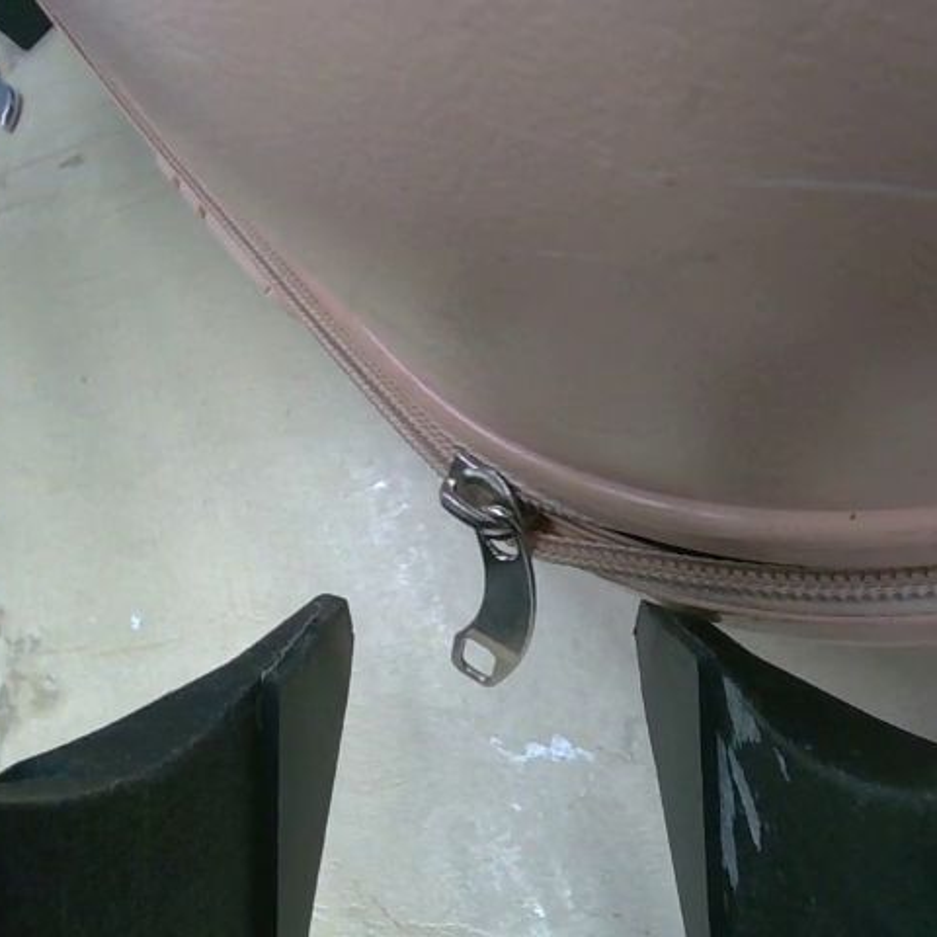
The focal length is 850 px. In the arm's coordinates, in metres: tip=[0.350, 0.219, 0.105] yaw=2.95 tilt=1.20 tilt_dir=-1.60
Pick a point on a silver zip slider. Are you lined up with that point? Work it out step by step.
Silver zip slider: at (475, 496)
Where the gripper would land, going straight down: (626, 688)
Offset right in the picture ≈ 0.010 m (as if seen from straight overhead; perspective puts the point's pixel left of the landing spot)
Offset up in the picture ≈ 0.012 m
Picture right, in the arm's axes = (cos(yaw), sin(yaw)) = (cos(2.95), sin(2.95)) = (-0.982, 0.190)
Picture up, in the arm's axes = (-sin(yaw), cos(yaw)) = (-0.190, -0.982)
Move = offset right × picture right + offset up × picture up = 0.010 × (-0.982, 0.190) + 0.012 × (-0.190, -0.982) = (-0.012, -0.010) m
Target = tip + move = (0.350, 0.219) + (-0.012, -0.010) = (0.338, 0.209) m
Length of the move = √((-0.012)² + (-0.010)²) = 0.016 m
Lined up (within 0.02 m)? 0.016 < 0.02, so yes
